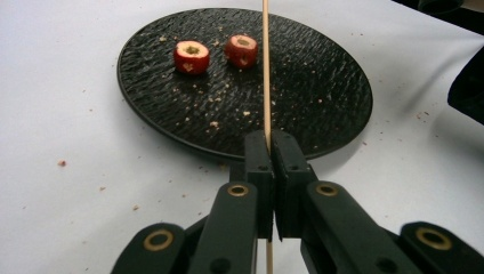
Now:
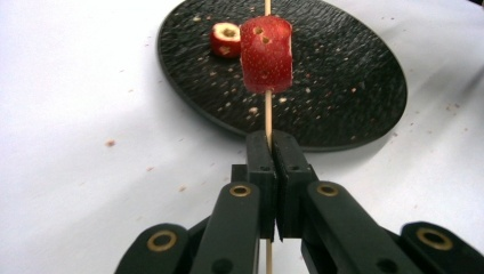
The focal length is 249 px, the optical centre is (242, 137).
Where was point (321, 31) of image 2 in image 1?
[289, 47]
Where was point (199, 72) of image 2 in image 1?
[161, 89]
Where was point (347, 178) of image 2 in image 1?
hidden
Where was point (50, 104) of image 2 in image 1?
[2, 126]
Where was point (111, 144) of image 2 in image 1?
[62, 164]
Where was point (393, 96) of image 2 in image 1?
[358, 105]
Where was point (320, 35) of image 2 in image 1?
[287, 51]
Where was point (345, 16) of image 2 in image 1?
[312, 32]
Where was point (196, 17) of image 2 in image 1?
[162, 37]
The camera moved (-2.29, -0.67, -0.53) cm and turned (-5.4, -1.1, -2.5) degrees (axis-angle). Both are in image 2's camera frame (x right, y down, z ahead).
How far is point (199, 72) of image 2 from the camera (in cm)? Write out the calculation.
Same point in image 1: (161, 89)
Lens distortion: small
Without the rotation = (161, 89) rotated by (5.4, 1.1, 2.5) degrees = (167, 61)
Parallax in x = 167 - 199 = -32 px
Pixels from centre = 167 - 242 = -75 px
Depth = (focal length × move right - pixels from centre × move ahead) / parallax = (249 × (-2.29) - (-75) × (-0.53)) / (-32) = (-570.21 - 39.75) / (-32) = -609.96 / (-32) = 19.1 cm
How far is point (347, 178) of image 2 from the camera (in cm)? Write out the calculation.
Same point in image 1: hidden, so can't triangulate
Depth by eye ≈ 16.9 cm
